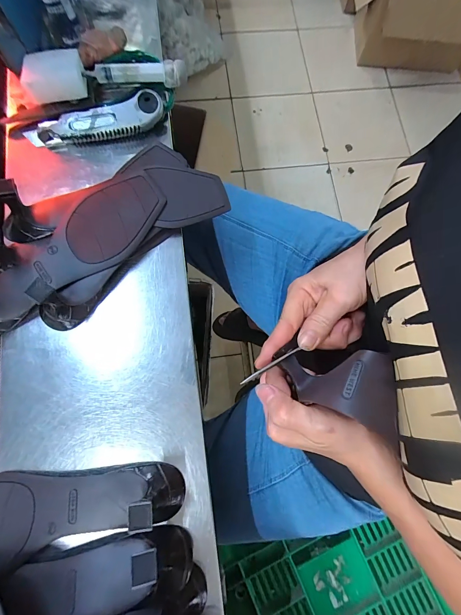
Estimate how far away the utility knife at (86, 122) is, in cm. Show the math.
Edge pixels: (32, 143), (164, 101)
Actual size across the line of sight ~ 16.5 cm
Size in pixels = sqrt((164 - 32)**2 + (143 - 101)**2) = 139 px
Focal length ~ 290 px
Depth = focal length * actual size / size in pixels = 290 * 16.5 / 139 = 34.4 cm
